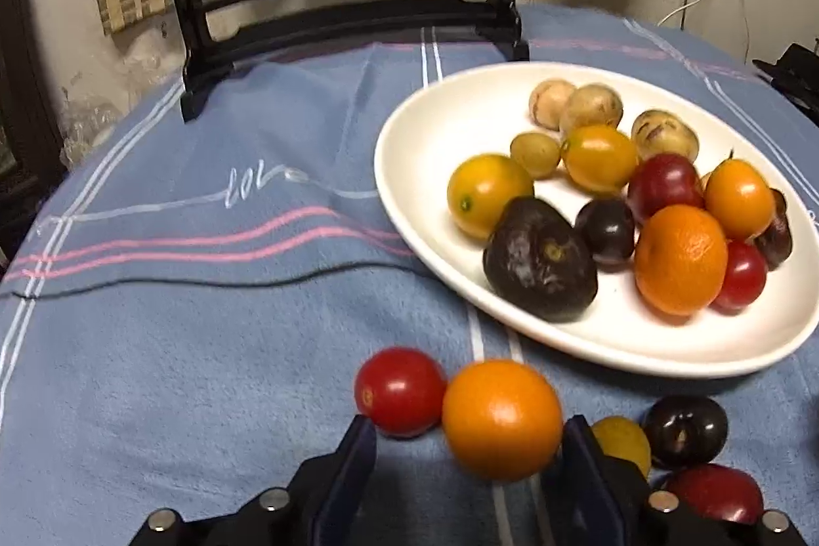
Operator: Would a person facing the camera see the yellow-green fruit located at [622, 440] to the right of the red tomato located at [399, 389]?
Robot: no
Operator: Should a rope on the yellow-green fruit located at [622, 440] be pulled leftwards to centre it in the frame?
Robot: yes
